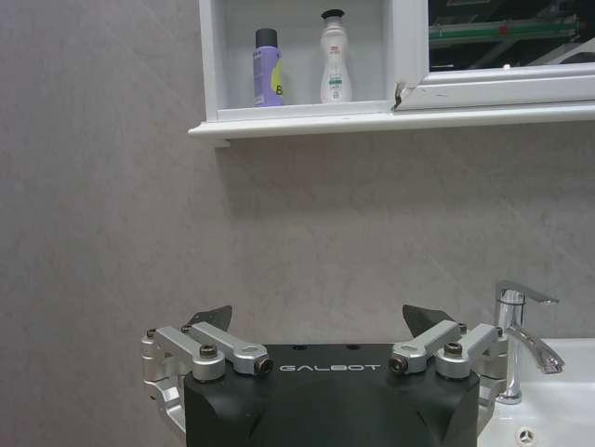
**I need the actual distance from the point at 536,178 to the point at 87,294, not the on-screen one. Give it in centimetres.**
84.3cm

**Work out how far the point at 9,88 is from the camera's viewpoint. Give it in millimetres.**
671mm

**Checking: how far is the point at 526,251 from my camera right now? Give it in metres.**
0.628m

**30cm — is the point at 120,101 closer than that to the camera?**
nope

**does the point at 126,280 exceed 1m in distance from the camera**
nope

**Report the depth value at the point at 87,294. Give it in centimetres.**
70.2cm

